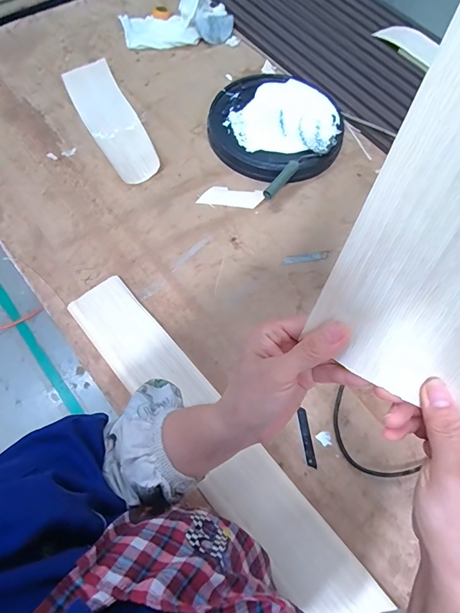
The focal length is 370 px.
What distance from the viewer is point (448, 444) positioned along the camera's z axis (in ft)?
0.707

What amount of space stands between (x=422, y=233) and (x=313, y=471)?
498 millimetres

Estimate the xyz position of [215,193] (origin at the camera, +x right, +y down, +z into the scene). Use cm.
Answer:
(-3.3, -24.8, 81.9)

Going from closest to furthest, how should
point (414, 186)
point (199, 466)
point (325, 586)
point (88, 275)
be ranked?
1. point (414, 186)
2. point (199, 466)
3. point (325, 586)
4. point (88, 275)

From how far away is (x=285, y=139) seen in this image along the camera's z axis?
85.6 centimetres

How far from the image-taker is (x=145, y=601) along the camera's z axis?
207 millimetres

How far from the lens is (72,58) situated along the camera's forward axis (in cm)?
98.5

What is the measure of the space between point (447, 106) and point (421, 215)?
54mm

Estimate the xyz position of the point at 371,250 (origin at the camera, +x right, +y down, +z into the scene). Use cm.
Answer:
(8.7, -3.4, 23.0)

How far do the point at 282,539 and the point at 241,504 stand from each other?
76mm

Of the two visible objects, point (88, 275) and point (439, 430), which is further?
point (88, 275)

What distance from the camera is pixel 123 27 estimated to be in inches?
40.18

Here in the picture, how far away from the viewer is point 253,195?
828 millimetres

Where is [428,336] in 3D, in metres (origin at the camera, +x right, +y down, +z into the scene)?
(0.123, 0.019, 0.232)

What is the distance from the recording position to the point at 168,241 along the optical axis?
75.8cm

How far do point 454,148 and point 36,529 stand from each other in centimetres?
31.1

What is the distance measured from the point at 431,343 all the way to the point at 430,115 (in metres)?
0.129

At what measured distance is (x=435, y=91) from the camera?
0.624ft

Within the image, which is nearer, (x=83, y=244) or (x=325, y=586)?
(x=325, y=586)

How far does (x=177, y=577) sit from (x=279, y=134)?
85.8 centimetres

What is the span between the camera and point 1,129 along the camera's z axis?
85.4 cm

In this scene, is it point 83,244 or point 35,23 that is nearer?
point 83,244

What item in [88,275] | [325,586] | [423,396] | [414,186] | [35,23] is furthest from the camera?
[35,23]
